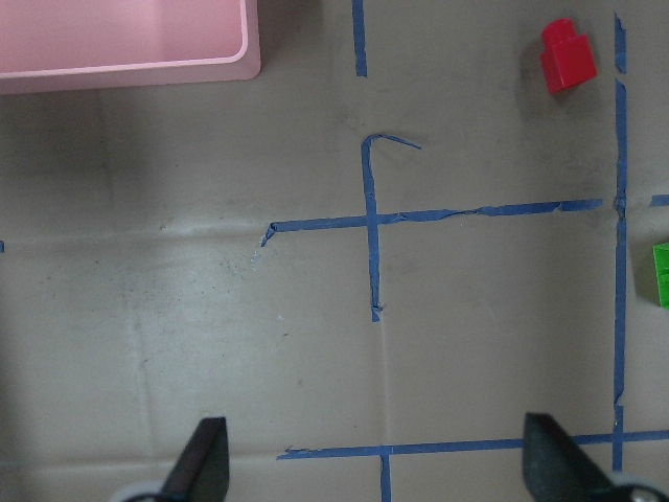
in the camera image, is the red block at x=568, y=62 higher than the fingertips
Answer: yes
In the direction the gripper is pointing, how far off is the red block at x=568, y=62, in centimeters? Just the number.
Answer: 27.9
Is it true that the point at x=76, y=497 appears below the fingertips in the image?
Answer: yes
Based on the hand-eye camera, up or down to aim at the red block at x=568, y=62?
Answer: up
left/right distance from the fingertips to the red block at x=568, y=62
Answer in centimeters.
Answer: right 18.6
